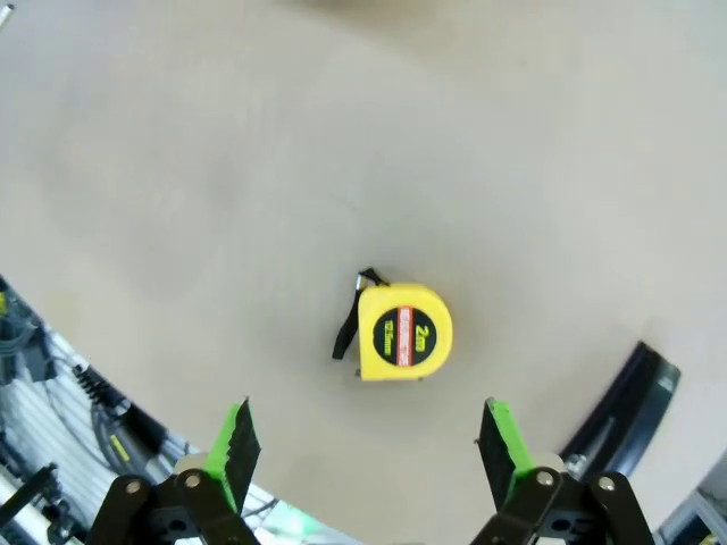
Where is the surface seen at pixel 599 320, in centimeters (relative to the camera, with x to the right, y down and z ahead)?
(16.4, 2.7, 25.4)

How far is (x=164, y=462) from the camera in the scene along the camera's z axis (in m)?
0.480

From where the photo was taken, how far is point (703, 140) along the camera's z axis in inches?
8.61

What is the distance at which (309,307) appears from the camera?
0.272m

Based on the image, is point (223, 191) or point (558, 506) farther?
point (223, 191)

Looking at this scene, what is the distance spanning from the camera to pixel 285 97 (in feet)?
0.814

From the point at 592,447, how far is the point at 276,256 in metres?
0.265

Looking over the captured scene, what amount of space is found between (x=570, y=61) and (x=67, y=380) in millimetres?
692

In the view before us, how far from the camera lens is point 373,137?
0.813ft

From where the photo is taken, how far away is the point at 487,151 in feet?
0.793

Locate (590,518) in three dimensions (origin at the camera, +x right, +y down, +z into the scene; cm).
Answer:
(5.6, 5.8, 7.9)

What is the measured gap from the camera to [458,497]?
29.0cm

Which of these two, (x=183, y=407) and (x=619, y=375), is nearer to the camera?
(x=619, y=375)

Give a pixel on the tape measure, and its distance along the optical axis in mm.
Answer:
(404,329), 246 mm

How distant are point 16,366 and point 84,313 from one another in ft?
1.320

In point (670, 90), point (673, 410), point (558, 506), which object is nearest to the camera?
point (558, 506)

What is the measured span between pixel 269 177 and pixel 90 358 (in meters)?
0.227

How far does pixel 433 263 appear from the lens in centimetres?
25.8
